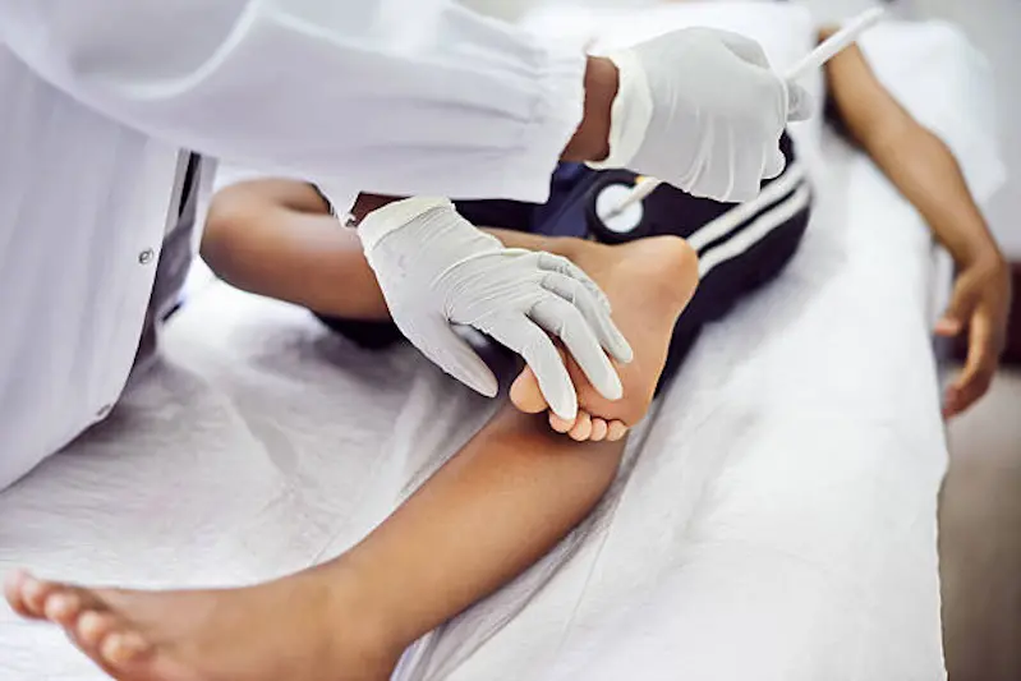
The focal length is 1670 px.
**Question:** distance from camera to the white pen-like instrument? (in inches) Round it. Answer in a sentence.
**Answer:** The depth is 41 in.

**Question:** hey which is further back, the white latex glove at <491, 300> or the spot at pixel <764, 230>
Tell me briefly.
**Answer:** The spot at pixel <764, 230>, I'd say.

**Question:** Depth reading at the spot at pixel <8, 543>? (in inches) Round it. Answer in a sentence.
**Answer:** It's about 41 in away.

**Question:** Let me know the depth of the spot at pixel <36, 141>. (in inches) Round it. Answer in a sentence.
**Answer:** That's 37 in.

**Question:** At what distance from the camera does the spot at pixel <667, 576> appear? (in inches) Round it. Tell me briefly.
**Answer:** Approximately 39 in.

